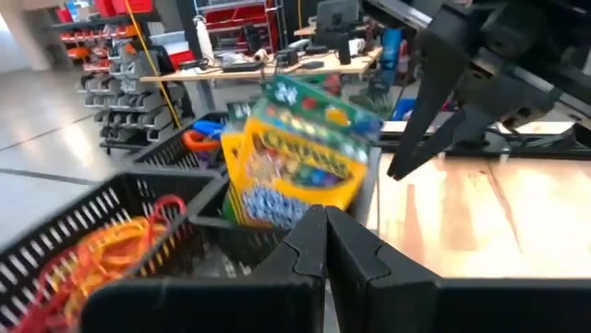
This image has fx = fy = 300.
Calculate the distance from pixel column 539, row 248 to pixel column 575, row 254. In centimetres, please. 3.4 cm.
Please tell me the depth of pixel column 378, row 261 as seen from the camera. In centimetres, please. 6.5 cm.
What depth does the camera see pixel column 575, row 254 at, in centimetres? 35.8 cm.
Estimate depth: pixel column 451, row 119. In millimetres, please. 161 mm.
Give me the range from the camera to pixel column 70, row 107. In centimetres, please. 438.7 cm.
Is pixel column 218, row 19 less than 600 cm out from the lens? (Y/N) Y.
